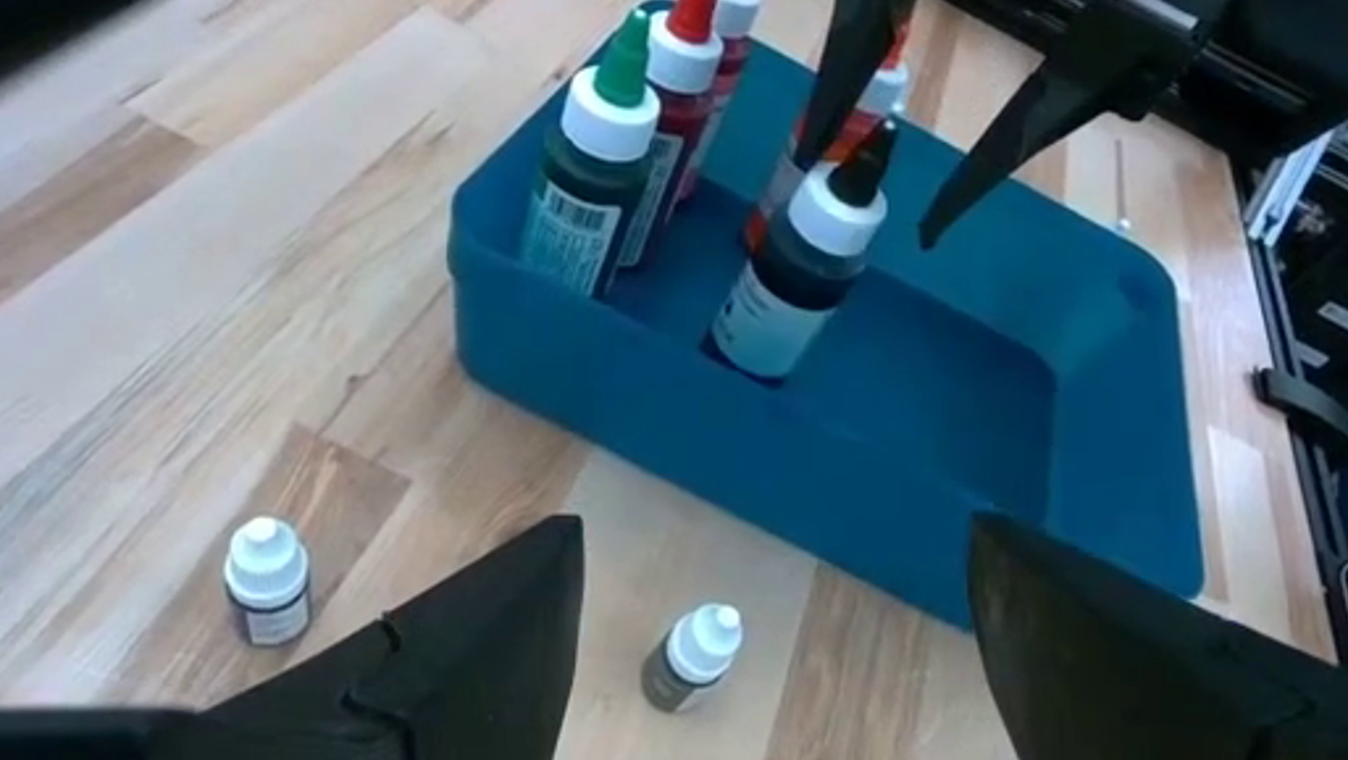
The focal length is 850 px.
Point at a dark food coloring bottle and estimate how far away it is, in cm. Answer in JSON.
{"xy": [597, 164], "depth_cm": 25.3}
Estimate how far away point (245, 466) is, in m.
0.248
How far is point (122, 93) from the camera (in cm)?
31.5
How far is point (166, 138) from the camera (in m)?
0.310
